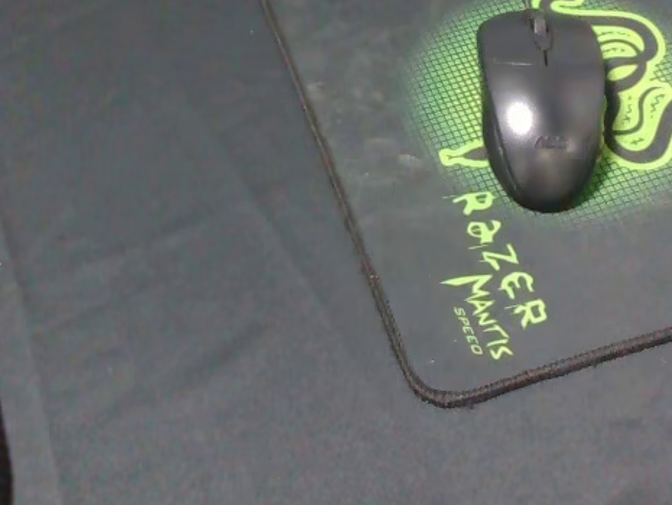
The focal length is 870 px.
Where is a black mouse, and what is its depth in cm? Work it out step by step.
Position in the image: (544, 75)
Endpoints: (483, 114), (603, 107)
Size in pixels = √((603 - 483)² + (114 - 107)²) = 120 px
Real size ≈ 5.3 cm
Depth = focal length · real size / size in pixels = 870 · 5.3 / 120 = 38.4 cm
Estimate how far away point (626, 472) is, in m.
0.344
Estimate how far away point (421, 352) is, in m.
0.371
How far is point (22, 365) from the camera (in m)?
0.379
